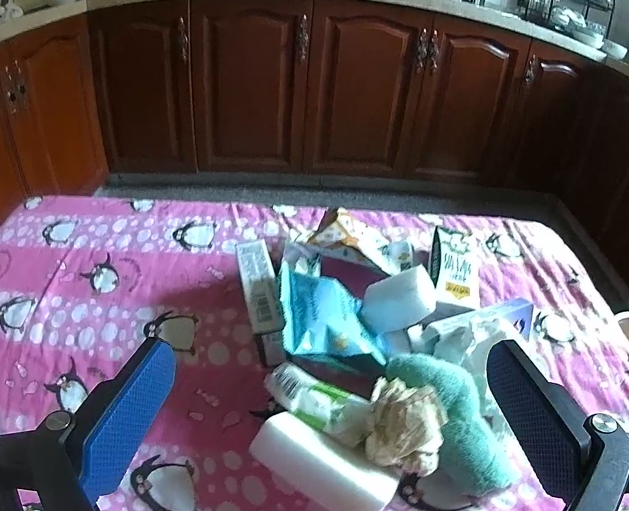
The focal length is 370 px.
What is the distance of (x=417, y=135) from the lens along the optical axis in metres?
1.312

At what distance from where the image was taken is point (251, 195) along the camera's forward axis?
4.581 ft

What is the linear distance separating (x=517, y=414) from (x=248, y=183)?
1397 millimetres

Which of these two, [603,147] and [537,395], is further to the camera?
[603,147]

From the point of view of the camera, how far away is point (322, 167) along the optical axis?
139.3 cm

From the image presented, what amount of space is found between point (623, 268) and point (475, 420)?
137.5 cm

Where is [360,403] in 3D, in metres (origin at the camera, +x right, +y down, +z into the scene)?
(0.031, 0.102, 0.243)

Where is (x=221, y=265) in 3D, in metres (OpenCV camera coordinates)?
(-0.098, 0.010, 0.386)

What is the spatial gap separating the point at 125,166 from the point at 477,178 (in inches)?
56.49

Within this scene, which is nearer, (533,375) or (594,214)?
(533,375)

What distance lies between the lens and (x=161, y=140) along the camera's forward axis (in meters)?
1.265

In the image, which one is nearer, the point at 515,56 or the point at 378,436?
the point at 378,436

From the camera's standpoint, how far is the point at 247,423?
262mm

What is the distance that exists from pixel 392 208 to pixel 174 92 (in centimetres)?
91.3

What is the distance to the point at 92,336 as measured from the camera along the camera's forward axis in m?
0.302

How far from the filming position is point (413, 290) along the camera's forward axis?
30.1 centimetres

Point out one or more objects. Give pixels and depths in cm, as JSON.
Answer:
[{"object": "white foam block", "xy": [319, 469], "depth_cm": 19.1}, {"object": "pink penguin cloth", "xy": [80, 281], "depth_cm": 34.8}, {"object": "blue snack bag", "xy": [319, 315], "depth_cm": 25.9}, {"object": "crumpled brown paper ball", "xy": [405, 421], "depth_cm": 20.0}]

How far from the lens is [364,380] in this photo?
28.5cm
